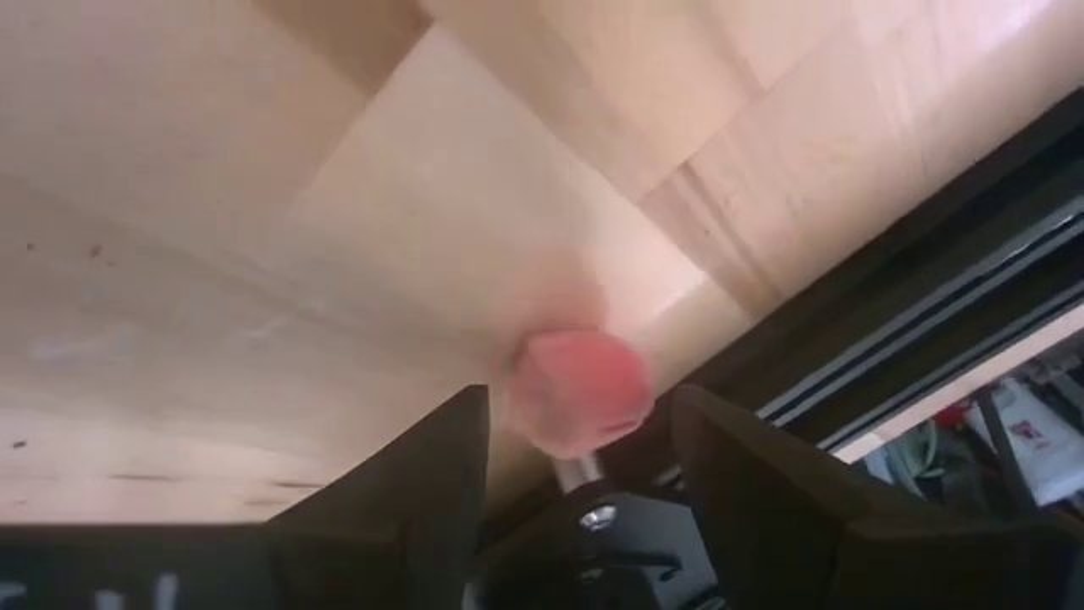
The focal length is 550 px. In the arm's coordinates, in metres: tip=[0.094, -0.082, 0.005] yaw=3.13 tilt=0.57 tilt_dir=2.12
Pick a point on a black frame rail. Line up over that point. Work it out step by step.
Black frame rail: at (879, 322)
Spot straight below the gripper: (569, 357)
Error right in the image ≈ 0.086 m
Error up in the image ≈ -0.015 m (measured in the arm's xy plane; from this camera angle, the point appears above the landing spot)
Image right, in the arm's axes = (cos(yaw), sin(yaw)) = (cos(3.13), sin(3.13)) = (-1.000, 0.012)
Image up, in the arm's axes = (-sin(yaw), cos(yaw)) = (-0.012, -1.000)
Move = error right * image right + error up * image up = 0.086 * (-1.000, 0.012) + (-0.015) * (-0.012, -1.000) = (-0.086, 0.016) m
New position = tip + move = (0.094, -0.082) + (-0.086, 0.016) = (0.008, -0.066) m
Length of the move = sqrt((-0.086)^2 + 0.016^2) = 0.087 m
Lined up before moving (within 0.02 m)? 0.087 >= 0.02, so no
